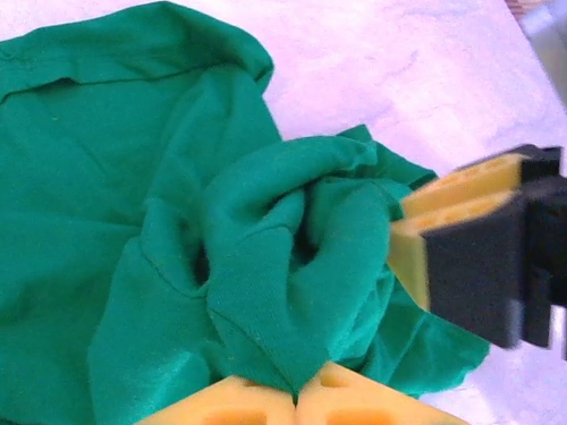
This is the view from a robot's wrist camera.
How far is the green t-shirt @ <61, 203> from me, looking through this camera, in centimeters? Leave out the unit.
24.3
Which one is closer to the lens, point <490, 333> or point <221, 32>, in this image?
point <490, 333>
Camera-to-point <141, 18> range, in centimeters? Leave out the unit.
29.6
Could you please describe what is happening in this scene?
A crumpled green cloth garment, which looks like a T-shirt, lies on a pale, whitish-pink surface. Yellow-orange gripper fingers at the bottom edge are at the fabric, and another gripper with yellow-orange pads and a dark body reaches in from the right.
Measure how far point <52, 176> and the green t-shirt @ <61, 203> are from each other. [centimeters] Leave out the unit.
1.8
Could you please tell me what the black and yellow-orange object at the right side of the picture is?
It appears to be another robotic gripper.
